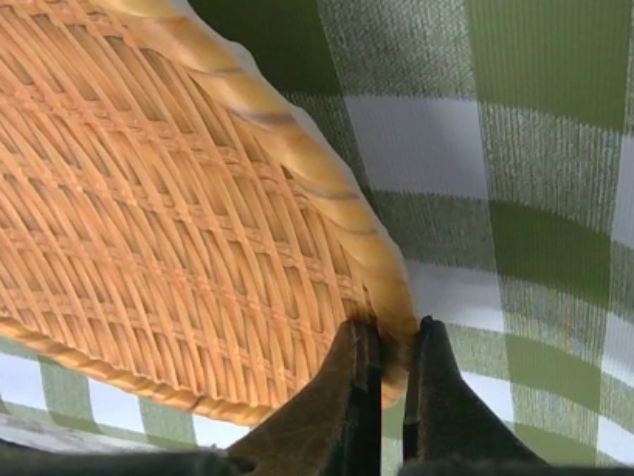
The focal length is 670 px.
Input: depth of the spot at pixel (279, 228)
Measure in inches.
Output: It's roughly 5.8 in from the lens.
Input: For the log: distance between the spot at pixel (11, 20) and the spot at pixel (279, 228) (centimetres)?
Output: Roughly 6.4 cm in a straight line.
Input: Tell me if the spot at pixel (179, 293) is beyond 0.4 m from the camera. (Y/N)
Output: N
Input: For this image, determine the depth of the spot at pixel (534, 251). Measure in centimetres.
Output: 13.2 cm, roughly.
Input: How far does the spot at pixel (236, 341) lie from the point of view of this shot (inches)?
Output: Depth: 7.1 in.
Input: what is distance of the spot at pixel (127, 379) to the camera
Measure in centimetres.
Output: 21.8 cm.
